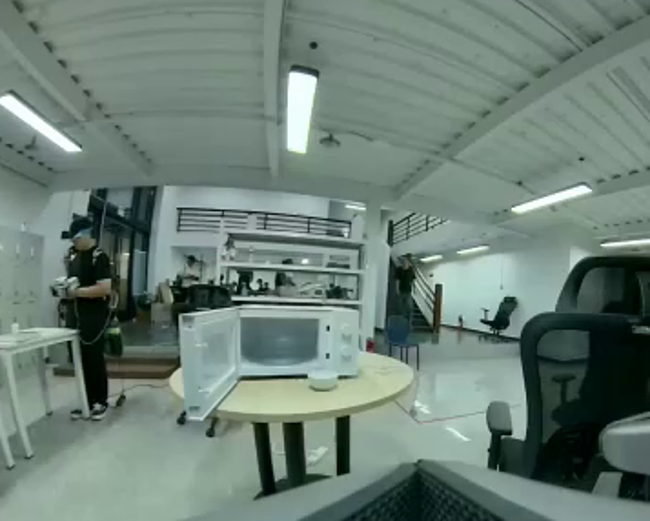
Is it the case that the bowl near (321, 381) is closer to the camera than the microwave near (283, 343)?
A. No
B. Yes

B.

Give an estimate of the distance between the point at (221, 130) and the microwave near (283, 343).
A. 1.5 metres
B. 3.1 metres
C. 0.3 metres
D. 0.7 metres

B.

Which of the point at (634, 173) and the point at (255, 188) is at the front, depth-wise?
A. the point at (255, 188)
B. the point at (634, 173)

B.

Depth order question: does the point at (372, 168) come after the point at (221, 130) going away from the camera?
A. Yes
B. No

A.

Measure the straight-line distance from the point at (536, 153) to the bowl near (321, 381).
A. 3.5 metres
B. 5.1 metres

A.

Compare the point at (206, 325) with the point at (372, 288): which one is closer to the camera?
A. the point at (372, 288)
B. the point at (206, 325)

B.

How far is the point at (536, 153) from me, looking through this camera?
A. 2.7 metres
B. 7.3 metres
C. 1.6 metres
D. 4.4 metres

A.

